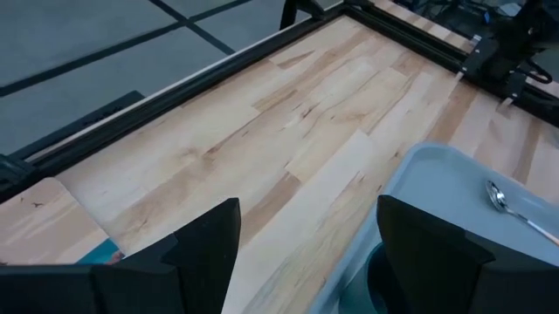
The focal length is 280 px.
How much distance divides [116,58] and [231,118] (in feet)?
6.04

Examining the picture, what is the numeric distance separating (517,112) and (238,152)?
603 mm

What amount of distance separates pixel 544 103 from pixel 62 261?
87.6 cm

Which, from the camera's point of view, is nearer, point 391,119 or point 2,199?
point 2,199

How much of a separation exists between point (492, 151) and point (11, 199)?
724 mm

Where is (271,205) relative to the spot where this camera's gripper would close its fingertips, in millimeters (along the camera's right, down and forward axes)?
(-25, 42, 269)

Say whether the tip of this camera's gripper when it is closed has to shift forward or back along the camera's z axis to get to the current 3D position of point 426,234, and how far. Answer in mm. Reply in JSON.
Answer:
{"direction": "back", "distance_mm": 35}

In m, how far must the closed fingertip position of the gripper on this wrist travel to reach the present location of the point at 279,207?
0.27

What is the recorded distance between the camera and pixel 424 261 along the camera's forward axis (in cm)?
7.5

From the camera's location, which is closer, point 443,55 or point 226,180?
point 226,180

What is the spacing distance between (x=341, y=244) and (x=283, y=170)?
0.13 metres

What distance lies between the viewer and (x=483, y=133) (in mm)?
537

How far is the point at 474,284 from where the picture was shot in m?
0.06

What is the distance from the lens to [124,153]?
390mm

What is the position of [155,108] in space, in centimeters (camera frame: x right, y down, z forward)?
(-19.4, -7.9, 43.2)

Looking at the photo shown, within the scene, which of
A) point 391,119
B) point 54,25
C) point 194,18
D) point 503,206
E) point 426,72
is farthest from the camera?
point 194,18

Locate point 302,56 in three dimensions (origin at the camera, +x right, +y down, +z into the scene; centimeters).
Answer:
(4.3, -21.8, 59.5)

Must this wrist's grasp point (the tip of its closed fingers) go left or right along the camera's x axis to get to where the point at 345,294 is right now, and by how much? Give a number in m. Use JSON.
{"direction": "right", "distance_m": 0.059}

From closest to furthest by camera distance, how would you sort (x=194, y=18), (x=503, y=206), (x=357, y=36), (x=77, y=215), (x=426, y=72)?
(x=77, y=215) → (x=503, y=206) → (x=426, y=72) → (x=357, y=36) → (x=194, y=18)

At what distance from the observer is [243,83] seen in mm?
512

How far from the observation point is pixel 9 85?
1585 millimetres

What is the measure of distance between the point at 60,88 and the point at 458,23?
3.36 metres

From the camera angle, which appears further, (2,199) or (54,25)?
(54,25)

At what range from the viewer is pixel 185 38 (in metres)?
2.13

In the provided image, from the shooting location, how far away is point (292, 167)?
42.0cm

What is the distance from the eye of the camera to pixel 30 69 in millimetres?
1684

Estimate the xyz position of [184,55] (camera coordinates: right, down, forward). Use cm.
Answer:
(-69.5, -74.5, 200.4)
